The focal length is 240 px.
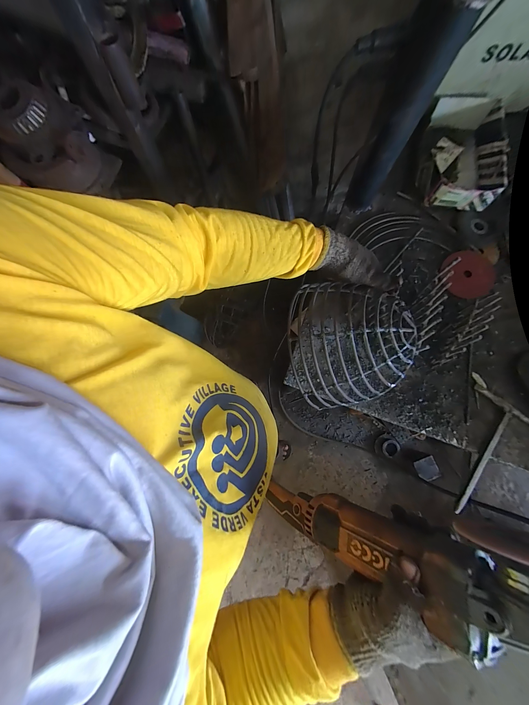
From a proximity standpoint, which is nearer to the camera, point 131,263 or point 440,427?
point 131,263

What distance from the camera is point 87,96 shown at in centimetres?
65.0

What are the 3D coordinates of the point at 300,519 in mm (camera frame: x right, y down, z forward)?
(52, 243, 356)

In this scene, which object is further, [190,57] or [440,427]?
[190,57]

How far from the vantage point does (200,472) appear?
25.0 centimetres

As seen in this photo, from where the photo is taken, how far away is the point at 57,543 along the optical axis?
0.119 metres

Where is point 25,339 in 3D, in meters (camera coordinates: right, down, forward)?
(-0.140, -0.007, 0.143)

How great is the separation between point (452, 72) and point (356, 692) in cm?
205.1

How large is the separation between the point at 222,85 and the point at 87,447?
99.8 cm

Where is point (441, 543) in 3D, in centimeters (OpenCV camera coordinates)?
(16.7, 18.0, 23.1)

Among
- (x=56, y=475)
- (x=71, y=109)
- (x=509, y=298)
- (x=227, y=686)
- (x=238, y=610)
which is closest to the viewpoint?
(x=56, y=475)

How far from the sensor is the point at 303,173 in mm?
1050

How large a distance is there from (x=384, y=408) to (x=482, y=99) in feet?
2.265

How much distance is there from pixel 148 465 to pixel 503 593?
275 mm

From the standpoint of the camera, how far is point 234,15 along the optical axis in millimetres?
565

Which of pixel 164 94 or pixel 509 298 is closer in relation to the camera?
pixel 509 298

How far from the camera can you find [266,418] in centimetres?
38.7

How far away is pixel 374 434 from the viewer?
1.254m

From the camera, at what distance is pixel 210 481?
0.844 ft

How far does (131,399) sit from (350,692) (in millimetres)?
1710

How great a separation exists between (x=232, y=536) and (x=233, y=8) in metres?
1.006

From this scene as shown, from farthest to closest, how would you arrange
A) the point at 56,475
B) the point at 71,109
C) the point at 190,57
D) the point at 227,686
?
the point at 190,57, the point at 71,109, the point at 227,686, the point at 56,475

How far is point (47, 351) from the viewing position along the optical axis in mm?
149
